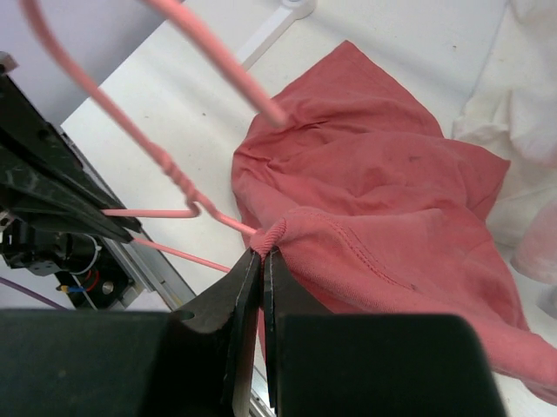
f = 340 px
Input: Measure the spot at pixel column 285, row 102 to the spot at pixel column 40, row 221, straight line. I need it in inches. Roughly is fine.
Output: 15 inches
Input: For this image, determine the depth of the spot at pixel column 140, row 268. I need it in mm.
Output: 548 millimeters
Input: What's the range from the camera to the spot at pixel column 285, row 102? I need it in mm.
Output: 519 millimeters
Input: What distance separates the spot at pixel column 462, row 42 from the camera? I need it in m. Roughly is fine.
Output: 0.50 meters
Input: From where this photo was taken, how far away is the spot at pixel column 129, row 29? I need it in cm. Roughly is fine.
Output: 69 centimeters
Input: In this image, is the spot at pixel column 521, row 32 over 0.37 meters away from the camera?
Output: yes
